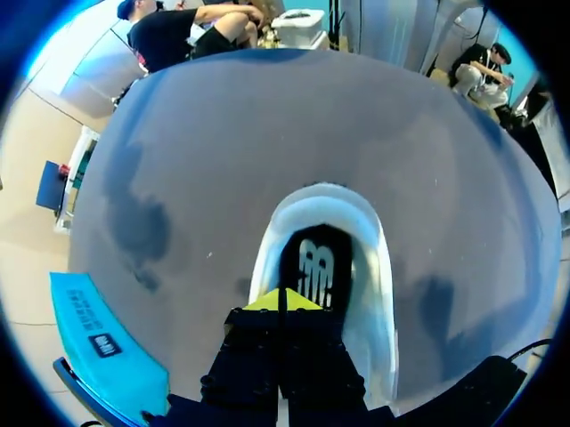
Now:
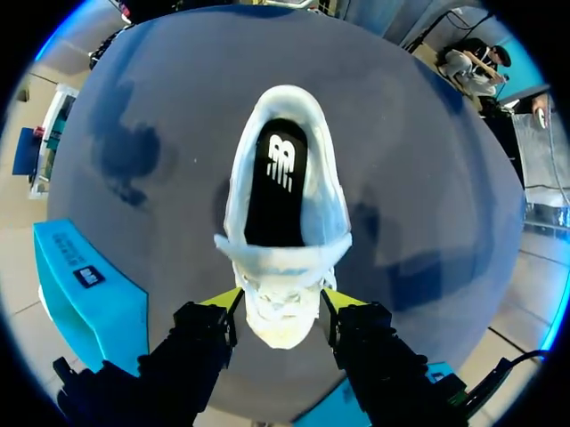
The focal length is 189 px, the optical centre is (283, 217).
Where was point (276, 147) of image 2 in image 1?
[309, 255]
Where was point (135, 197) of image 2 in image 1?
[150, 282]
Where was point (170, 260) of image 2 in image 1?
[191, 351]
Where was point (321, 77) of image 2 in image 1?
[356, 136]
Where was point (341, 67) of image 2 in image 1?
[376, 117]
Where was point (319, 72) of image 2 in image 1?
[351, 128]
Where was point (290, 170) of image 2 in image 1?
[329, 285]
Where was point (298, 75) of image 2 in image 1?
[327, 135]
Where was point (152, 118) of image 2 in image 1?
[162, 193]
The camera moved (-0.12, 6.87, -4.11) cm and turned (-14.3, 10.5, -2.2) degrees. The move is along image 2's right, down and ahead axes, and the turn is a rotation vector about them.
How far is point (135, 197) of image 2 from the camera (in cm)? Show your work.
In image 1: (150, 282)
Lens distortion: too large to triangulate
Depth ≈ 24.1 cm
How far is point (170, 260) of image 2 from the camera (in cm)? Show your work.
In image 1: (191, 351)
Lens distortion: too large to triangulate
Depth ≈ 24.6 cm
